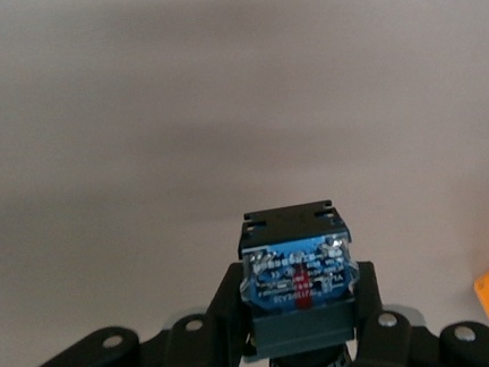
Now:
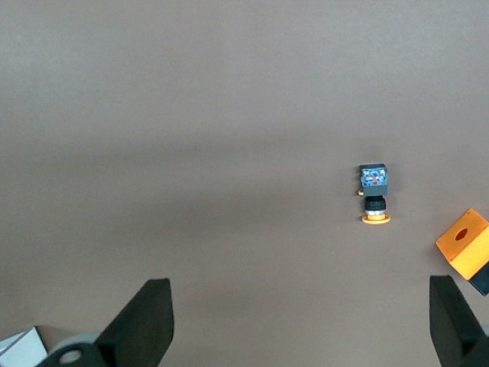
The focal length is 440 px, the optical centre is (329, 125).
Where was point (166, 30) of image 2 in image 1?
out of view
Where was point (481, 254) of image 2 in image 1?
out of view
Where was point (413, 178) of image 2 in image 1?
[445, 191]
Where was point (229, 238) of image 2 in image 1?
[136, 281]
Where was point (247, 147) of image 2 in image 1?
[151, 141]
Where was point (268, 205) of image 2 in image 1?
[198, 233]
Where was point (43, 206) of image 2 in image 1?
out of view
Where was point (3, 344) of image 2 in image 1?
out of view
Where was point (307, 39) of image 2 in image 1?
out of view
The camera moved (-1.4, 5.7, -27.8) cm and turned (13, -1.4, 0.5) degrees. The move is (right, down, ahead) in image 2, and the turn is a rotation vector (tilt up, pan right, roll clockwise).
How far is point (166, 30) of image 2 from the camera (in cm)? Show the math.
In image 1: out of view, so can't triangulate
Estimated depth ~ 58.1 cm
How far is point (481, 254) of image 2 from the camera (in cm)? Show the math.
In image 1: out of view, so can't triangulate
Estimated depth ~ 54.2 cm
